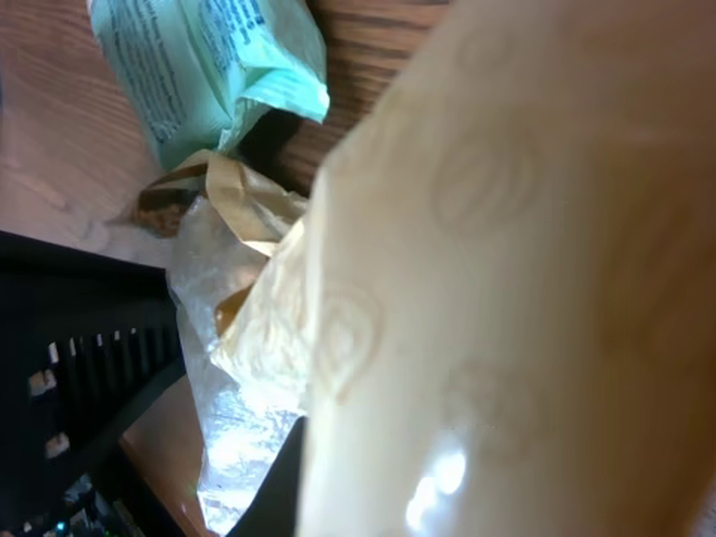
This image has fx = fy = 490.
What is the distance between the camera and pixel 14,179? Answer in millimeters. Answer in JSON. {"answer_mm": 383}
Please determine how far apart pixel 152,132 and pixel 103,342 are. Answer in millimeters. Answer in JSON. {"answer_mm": 59}
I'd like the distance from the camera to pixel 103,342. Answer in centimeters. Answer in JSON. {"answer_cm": 13}
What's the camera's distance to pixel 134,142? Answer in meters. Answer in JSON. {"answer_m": 0.21}
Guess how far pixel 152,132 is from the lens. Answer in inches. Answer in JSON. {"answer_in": 5}
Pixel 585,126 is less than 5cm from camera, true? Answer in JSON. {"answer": false}
